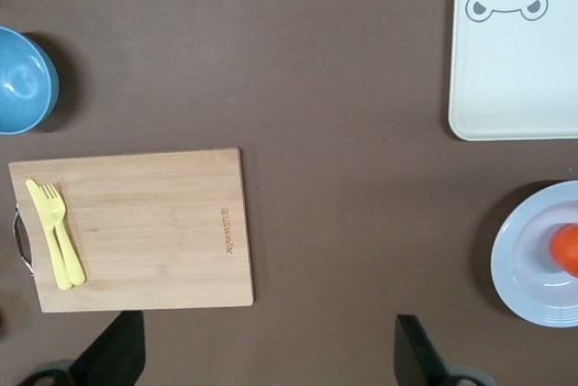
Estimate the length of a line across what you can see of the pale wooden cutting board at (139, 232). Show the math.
True size ≈ 32.2 cm
Endpoints: (30, 240), (245, 226)
Apparent size = √((245 − 30)² + (240 − 226)²) = 215 px
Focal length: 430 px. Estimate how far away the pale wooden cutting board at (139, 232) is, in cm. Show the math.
Depth = focal length × true size ÷ apparent size = 430 × 32.2 ÷ 215 = 64.4 cm
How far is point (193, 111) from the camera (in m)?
0.587
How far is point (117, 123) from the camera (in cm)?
59.4
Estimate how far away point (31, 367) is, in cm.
69.0
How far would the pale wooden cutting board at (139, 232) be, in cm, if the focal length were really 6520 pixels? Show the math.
Depth = focal length × true size ÷ apparent size = 6520 × 32.2 ÷ 215 = 976.5 cm
